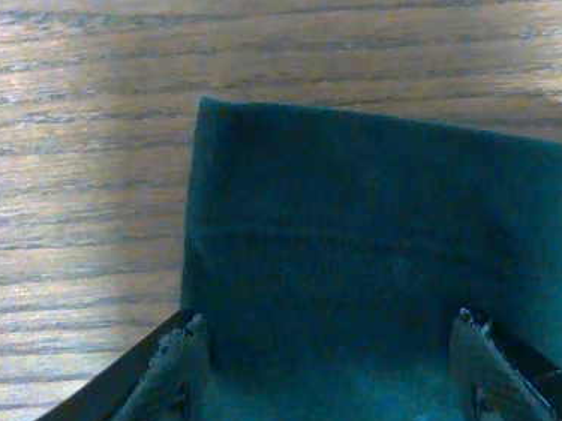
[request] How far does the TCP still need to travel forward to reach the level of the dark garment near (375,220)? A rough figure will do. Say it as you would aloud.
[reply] one centimetre
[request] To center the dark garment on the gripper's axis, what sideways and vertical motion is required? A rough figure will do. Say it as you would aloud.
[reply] right: one centimetre / up: two centimetres
